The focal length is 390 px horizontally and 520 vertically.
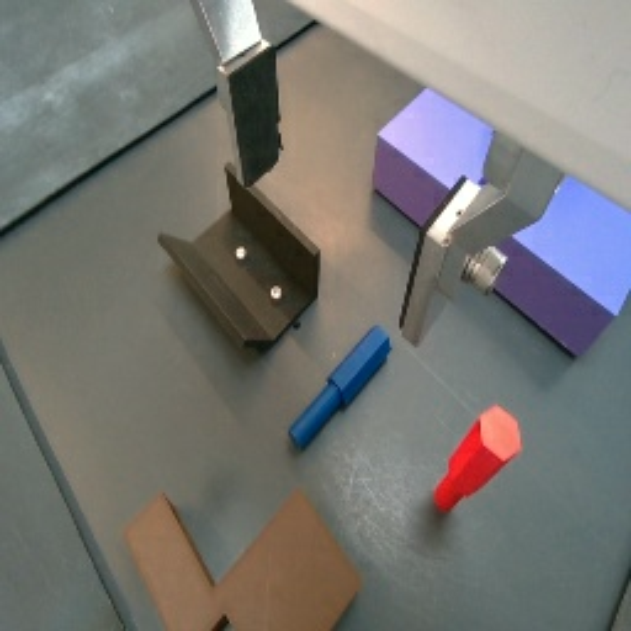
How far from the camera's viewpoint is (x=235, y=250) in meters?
0.375

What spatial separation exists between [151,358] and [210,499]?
109 millimetres

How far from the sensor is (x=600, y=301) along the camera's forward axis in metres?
0.290

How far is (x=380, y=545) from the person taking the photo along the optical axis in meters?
0.269

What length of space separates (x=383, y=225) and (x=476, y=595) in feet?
0.840

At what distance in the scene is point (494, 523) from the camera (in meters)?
0.274

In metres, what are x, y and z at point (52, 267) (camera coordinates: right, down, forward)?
(-0.251, -0.035, 0.375)

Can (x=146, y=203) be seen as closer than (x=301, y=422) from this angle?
No

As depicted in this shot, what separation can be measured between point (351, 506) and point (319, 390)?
73mm

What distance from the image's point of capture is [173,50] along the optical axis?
1.519 ft

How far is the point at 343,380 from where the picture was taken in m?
0.300

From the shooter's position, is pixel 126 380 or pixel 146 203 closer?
pixel 126 380

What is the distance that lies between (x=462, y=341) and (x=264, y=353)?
0.174 metres

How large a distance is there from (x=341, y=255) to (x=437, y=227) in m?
0.275

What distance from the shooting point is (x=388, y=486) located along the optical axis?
0.939 ft

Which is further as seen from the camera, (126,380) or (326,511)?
(126,380)

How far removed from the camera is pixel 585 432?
11.93 inches

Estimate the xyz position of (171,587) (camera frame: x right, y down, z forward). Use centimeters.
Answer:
(-8.3, 12.4, 23.1)

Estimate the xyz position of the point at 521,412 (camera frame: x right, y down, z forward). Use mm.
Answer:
(173, 60, 311)

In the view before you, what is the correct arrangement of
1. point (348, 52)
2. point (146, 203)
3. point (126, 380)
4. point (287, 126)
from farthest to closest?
point (348, 52) > point (287, 126) > point (146, 203) > point (126, 380)

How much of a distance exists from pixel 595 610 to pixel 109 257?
0.449m

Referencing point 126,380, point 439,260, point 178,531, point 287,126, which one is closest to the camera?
point 439,260

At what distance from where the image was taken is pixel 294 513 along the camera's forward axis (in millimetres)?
249
